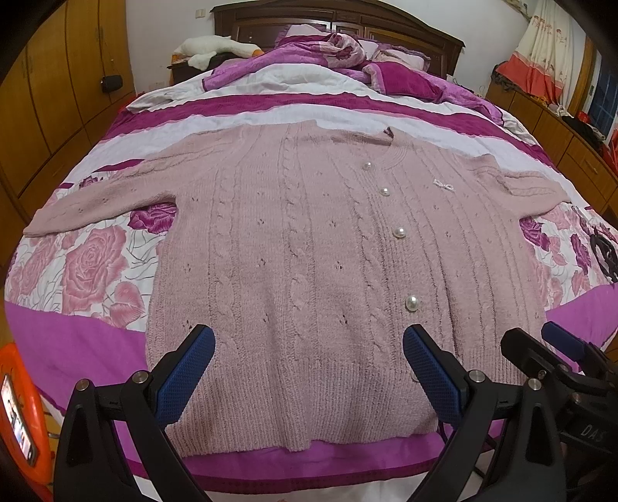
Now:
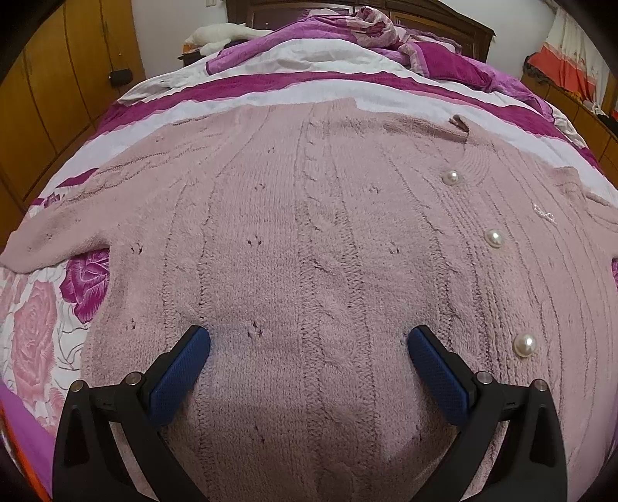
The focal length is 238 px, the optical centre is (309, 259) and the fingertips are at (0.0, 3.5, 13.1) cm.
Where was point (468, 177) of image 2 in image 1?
[379, 165]
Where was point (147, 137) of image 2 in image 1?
[181, 141]
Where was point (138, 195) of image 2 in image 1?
[185, 175]
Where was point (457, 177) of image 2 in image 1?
[371, 165]
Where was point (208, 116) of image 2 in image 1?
[220, 130]
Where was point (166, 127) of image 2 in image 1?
[192, 135]
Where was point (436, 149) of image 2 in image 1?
[364, 151]
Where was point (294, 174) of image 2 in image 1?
[277, 167]
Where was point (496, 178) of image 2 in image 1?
[405, 165]
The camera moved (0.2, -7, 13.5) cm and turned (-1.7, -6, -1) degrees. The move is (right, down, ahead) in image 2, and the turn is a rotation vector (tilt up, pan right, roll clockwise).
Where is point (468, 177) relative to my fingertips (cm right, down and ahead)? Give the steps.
Same point in image 1: (379, 165)
Lens distortion: too large to triangulate
Depth ≈ 15.8 cm
Right of the camera ≈ 13.3 cm
Down from the camera ≈ -6.8 cm
Offset = (right, down, depth) - fingertips = (13.3, -6.8, 15.8) - (0.0, 3.5, 13.1) = (13.3, -10.3, 2.7) cm
Would closing now pinch that exact spot? no
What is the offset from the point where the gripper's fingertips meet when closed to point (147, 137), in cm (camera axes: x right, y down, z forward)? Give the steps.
Same point in image 1: (181, 141)
Lens distortion: too large to triangulate
Depth ≈ 18.3 cm
Right of the camera ≈ -17.0 cm
Down from the camera ≈ -12.8 cm
Offset = (right, down, depth) - fingertips = (-17.0, -12.8, 18.3) - (0.0, 3.5, 13.1) = (-17.0, -16.3, 5.2) cm
Would closing now pinch that exact spot? no
